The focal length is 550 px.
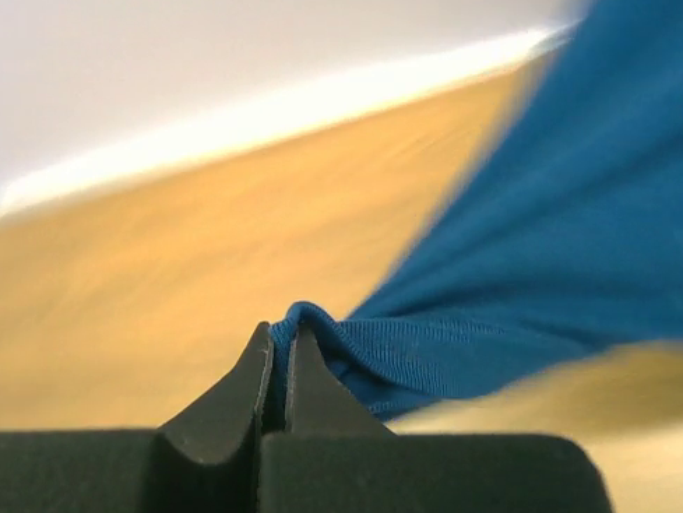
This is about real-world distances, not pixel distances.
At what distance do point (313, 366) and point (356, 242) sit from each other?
406mm

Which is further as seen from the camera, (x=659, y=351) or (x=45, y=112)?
(x=45, y=112)

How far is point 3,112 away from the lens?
0.57 meters

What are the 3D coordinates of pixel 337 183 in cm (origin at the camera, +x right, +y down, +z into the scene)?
(-0.5, -7.2, 54.7)

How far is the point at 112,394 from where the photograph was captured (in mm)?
561

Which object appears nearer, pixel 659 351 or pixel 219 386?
pixel 219 386

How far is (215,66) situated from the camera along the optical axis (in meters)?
0.53

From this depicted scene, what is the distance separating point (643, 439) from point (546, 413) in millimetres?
62

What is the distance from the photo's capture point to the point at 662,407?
1.253 feet

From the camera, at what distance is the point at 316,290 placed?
20.24 inches

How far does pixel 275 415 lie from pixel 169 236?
0.55 metres

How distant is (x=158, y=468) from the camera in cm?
3.9

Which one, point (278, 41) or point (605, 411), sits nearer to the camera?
point (605, 411)

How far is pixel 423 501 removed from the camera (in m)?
0.03

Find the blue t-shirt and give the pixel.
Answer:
[556,249]

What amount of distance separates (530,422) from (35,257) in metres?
0.61

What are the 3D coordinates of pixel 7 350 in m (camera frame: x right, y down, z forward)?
(-0.411, 0.115, 0.645)

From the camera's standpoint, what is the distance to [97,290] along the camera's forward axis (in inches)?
24.52
